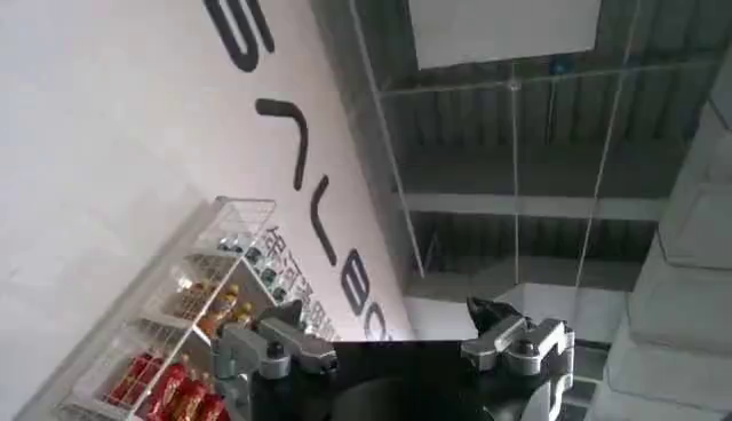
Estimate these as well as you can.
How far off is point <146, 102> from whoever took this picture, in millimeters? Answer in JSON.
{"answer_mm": 1156}
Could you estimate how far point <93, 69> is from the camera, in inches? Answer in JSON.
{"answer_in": 39.4}
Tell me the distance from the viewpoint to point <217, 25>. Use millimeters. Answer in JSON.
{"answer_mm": 1434}
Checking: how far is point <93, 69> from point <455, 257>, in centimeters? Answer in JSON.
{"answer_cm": 395.5}
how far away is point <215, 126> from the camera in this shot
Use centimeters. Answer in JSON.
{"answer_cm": 143.9}
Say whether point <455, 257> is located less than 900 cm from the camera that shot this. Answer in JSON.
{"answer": true}
